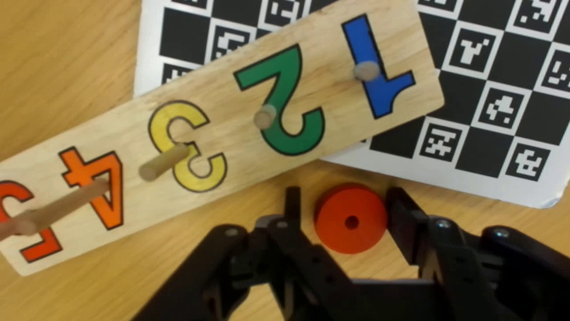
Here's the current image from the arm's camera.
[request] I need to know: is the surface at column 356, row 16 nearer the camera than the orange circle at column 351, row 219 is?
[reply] yes
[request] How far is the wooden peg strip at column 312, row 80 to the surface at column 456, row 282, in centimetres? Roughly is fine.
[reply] approximately 8 cm
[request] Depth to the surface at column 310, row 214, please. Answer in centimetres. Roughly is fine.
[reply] approximately 17 cm
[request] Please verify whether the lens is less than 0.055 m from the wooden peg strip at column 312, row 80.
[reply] no
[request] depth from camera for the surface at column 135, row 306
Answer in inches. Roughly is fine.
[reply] approximately 7 in
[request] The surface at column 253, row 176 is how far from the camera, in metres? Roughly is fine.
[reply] approximately 0.14 m
